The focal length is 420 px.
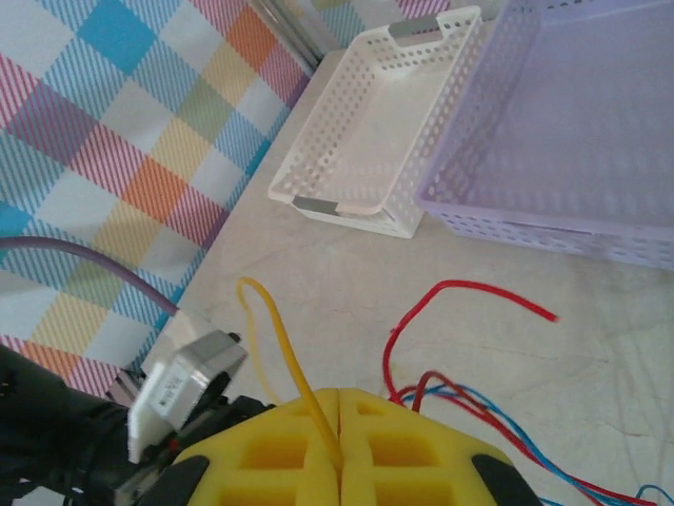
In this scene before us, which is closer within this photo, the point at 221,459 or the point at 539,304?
the point at 221,459

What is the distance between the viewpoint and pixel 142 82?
67.6 centimetres

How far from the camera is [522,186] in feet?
1.430

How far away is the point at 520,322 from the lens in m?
0.377

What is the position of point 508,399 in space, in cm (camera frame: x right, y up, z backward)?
(15.2, -12.4, -35.4)

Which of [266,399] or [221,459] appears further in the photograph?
[266,399]

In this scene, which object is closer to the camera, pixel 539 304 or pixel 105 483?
pixel 105 483

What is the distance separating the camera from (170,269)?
2.537 ft

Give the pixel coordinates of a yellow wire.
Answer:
(285, 345)

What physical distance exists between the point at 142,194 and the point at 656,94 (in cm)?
71.5

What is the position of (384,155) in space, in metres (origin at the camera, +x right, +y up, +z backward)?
(0.075, 0.140, -0.586)

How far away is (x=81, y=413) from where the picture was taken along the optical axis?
250mm

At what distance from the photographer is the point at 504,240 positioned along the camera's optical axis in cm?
40.7

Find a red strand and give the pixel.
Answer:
(474, 287)

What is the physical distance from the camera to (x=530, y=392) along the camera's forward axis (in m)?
0.346

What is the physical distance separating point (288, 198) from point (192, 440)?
345 millimetres

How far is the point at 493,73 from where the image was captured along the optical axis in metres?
0.460

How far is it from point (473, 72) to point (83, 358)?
730 mm

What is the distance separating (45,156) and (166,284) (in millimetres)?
285
